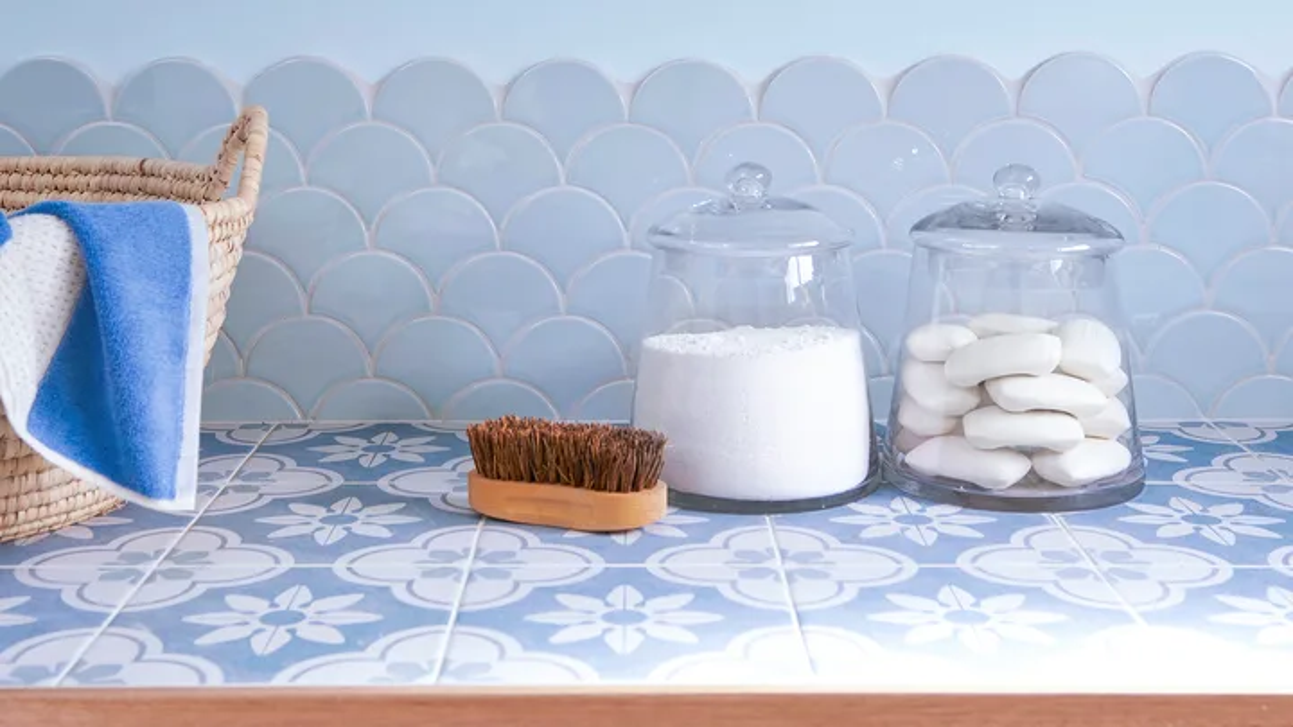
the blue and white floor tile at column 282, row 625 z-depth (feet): 4.4
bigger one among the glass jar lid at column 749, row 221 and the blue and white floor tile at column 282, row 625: blue and white floor tile
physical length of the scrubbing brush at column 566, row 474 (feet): 0.4
